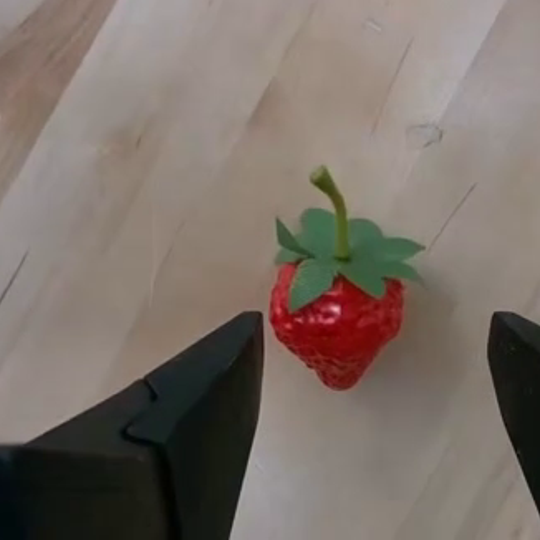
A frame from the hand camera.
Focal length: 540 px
Q1. To grab the small red toy strawberry at (337, 307), do I steer left or right?
A1. Left, as far as I can tell.

Q2. how far till the fingertips are even with the small red toy strawberry at (337, 307)
A2. 0.8cm in the pointing direction.

